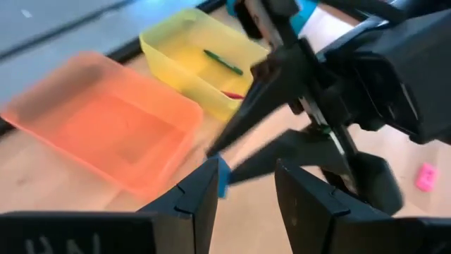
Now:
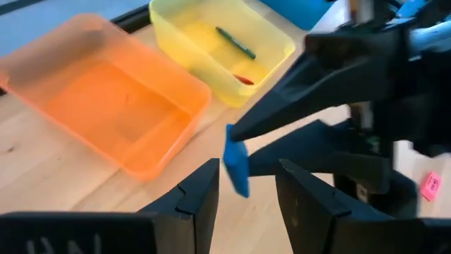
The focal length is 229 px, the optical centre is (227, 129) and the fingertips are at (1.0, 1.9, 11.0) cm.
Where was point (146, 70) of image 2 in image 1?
[141, 96]
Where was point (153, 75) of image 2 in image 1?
[148, 100]
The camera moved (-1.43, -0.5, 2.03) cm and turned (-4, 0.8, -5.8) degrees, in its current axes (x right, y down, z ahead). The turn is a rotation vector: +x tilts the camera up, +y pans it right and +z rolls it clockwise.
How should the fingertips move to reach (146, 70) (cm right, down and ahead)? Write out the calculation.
In image 1: (141, 96)
Lens distortion: small
With the camera's turn undone = (141, 96) rotated by (4, -0.8, 5.8) degrees = (141, 70)
Disparity in x = 141 - 146 = -5 px, too small to triangulate
Depth ~ 30.3 cm
Right of the camera ~ -10.9 cm
Down from the camera ~ -7.8 cm
Offset = (right, down, depth) - fingertips = (-10.9, -7.8, 30.3) - (1.0, 1.9, 11.0) = (-11.9, -9.7, 19.3) cm
If I closed now, would that point be between the fingertips? no
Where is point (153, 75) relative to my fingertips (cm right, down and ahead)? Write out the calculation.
In image 1: (148, 100)
Lens distortion: small
With the camera's turn undone = (148, 100) rotated by (4, -0.8, 5.8) degrees = (148, 75)
Disparity in x = 148 - 153 = -5 px, too small to triangulate
Depth ~ 30.3 cm
Right of the camera = (x - centre x) * depth / focal length = (153 - 227) * 30.3 / 229 = -9.8 cm
Down from the camera = (y - centre y) * depth / focal length = (75 - 129) * 30.3 / 229 = -7.1 cm
Offset = (right, down, depth) - fingertips = (-9.8, -7.1, 30.3) - (1.0, 1.9, 11.0) = (-10.8, -9.0, 19.3) cm
If I closed now, would that point be between the fingertips? no
